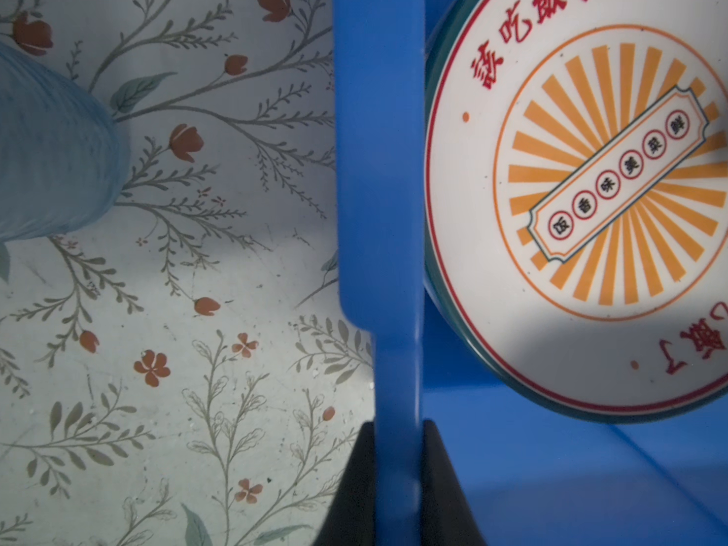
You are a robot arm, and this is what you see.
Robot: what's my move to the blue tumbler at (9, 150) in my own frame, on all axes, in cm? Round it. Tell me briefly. The move is 12 cm to the left, 7 cm up and 4 cm forward.
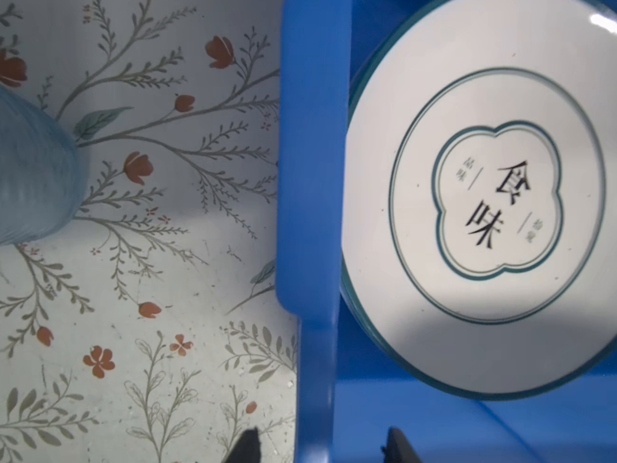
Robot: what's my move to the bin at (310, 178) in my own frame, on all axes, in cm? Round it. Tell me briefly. The move is 0 cm to the left, 7 cm up and 3 cm forward.
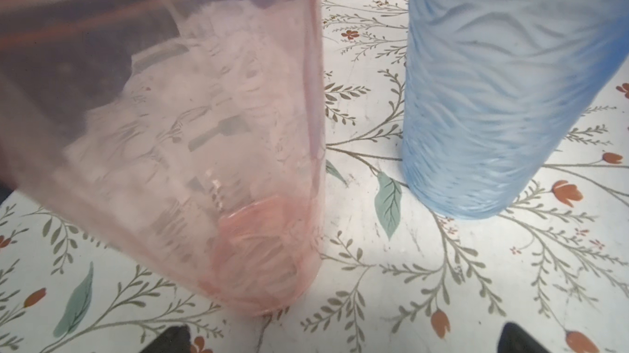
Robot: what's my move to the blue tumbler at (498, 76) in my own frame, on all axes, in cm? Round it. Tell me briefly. The move is 5 cm to the right, 7 cm up and 4 cm forward.
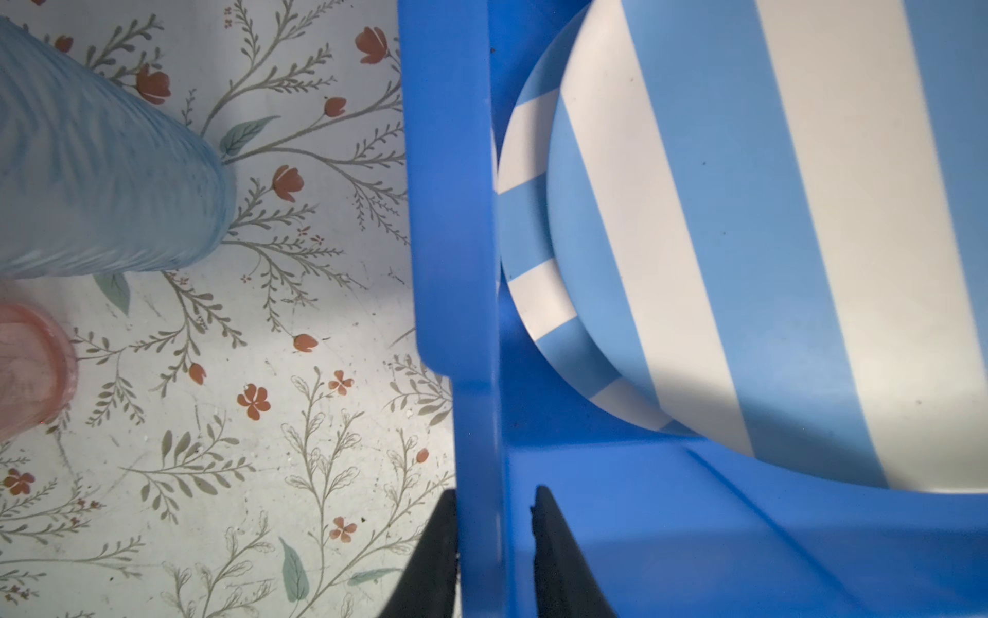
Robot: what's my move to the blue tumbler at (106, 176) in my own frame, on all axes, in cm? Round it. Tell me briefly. The move is 12 cm to the left, 7 cm up and 6 cm forward.
